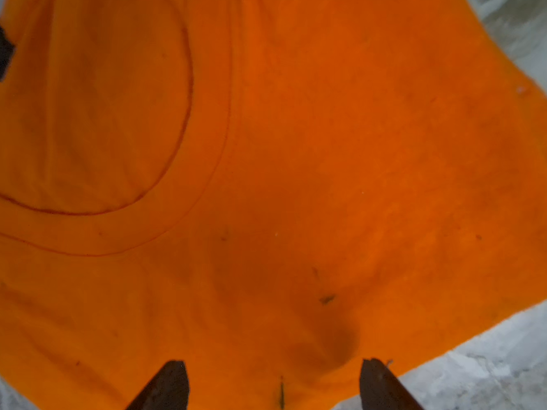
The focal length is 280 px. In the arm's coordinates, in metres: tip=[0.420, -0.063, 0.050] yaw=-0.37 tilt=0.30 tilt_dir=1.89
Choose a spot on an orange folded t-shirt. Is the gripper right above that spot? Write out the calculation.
Orange folded t-shirt: pixel (292, 153)
Going straight down, the gripper lands at: (284, 338)
Offset right in the image ≈ 0.002 m
Offset up in the image ≈ 0.069 m
Image right, in the arm's axes = (cos(yaw), sin(yaw)) = (cos(-0.37), sin(-0.37)) = (0.932, -0.362)
Image up, in the arm's axes = (-sin(yaw), cos(yaw)) = (0.362, 0.932)
Move = offset right · image right + offset up · image up = 0.002 · (0.932, -0.362) + 0.069 · (0.362, 0.932) = (0.027, 0.064) m
Target = tip + move = (0.420, -0.063) + (0.027, 0.064) = (0.447, 0.001) m
Distance to move = √(0.027² + 0.064²) = 0.069 m
Lined up (within 0.02 m)? 0.069 ≥ 0.02, so no
